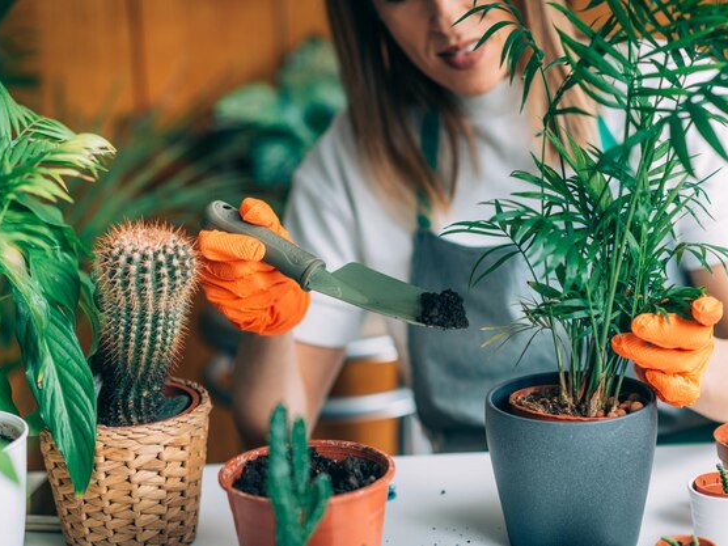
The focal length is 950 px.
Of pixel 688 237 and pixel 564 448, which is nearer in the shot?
pixel 564 448

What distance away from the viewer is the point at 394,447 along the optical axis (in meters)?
2.16

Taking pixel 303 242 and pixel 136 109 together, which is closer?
pixel 303 242

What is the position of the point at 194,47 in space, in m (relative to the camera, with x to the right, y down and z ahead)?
(-0.51, -0.68, 2.85)

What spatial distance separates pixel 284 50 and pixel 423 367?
1518mm

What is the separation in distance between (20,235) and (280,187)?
1.66 metres

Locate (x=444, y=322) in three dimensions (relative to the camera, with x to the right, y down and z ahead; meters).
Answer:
(0.08, 0.05, 0.98)

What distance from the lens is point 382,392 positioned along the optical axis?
2.08m

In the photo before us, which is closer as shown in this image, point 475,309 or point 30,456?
point 475,309

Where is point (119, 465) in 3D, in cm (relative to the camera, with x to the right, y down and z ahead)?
(-25, 20, 96)

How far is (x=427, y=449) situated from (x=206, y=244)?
0.87m

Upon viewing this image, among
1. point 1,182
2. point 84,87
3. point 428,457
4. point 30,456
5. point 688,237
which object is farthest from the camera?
point 84,87

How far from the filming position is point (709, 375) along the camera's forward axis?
1.31 m

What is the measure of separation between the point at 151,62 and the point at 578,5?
148 centimetres

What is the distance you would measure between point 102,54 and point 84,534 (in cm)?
211

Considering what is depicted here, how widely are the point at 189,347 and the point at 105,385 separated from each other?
1848 millimetres

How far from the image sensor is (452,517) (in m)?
1.07

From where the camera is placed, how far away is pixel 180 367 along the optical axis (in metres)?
2.80

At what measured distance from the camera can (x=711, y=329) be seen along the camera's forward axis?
0.95m

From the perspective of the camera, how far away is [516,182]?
1.62 metres

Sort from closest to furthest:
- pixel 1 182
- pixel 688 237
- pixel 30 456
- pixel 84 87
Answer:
pixel 1 182, pixel 688 237, pixel 30 456, pixel 84 87

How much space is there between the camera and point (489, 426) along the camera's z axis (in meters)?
0.97

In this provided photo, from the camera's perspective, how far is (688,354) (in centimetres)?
97
